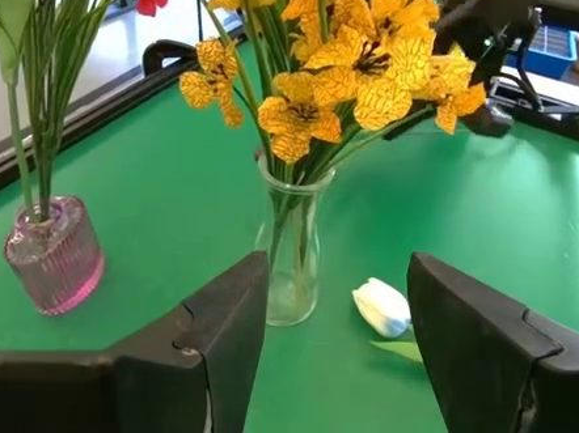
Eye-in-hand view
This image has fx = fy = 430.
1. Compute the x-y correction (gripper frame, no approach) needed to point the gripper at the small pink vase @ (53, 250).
Go 0.178 m to the left and 0.079 m down.
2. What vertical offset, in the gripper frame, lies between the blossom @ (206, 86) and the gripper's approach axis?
A correction of 0.040 m up.
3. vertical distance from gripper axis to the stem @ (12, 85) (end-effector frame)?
Moving 0.035 m up aligns it.
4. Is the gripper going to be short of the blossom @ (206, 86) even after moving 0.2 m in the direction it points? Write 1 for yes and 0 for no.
0
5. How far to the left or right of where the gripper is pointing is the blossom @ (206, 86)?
Close to 0.046 m to the left.
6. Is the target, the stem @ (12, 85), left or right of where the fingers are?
Left, that's it.
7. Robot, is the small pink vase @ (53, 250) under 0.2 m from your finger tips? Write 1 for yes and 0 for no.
0
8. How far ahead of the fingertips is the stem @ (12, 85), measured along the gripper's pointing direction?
Approx. 0.164 m.
